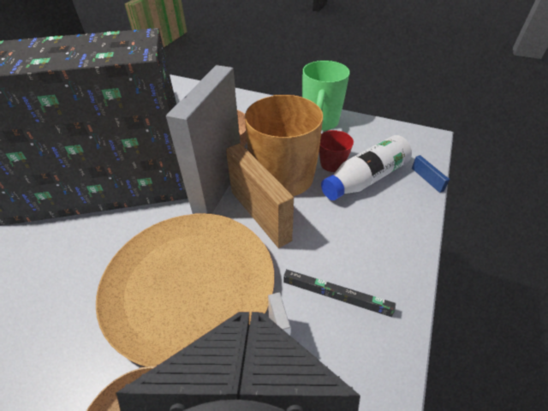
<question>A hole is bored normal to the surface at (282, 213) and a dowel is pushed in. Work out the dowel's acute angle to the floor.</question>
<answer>0 deg.</answer>
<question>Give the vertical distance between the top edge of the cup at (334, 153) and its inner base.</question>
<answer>40 millimeters.</answer>
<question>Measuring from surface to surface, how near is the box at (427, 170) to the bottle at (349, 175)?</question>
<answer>6 millimeters.</answer>
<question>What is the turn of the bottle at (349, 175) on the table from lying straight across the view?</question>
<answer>37 deg.</answer>
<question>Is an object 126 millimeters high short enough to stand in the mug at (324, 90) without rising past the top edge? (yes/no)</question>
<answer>No.</answer>
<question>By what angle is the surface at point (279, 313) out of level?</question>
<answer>1 deg.</answer>
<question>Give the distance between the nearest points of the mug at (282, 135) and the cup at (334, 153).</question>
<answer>5 millimeters.</answer>
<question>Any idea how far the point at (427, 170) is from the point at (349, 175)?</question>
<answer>121 millimeters.</answer>
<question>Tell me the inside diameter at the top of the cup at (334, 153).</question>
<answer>47 millimeters.</answer>
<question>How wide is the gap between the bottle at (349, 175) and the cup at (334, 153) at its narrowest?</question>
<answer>8 millimeters.</answer>
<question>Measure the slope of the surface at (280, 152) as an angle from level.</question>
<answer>90 deg.</answer>
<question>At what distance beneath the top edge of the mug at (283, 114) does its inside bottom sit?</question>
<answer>92 millimeters.</answer>
